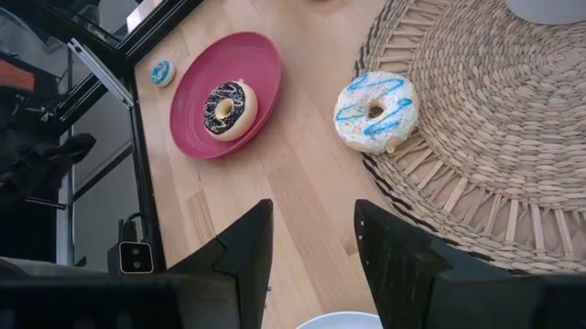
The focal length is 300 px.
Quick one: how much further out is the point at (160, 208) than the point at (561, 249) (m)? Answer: approximately 0.236 meters
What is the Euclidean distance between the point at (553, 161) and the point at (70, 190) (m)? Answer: approximately 2.529 meters
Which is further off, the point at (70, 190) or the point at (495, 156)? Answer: the point at (70, 190)
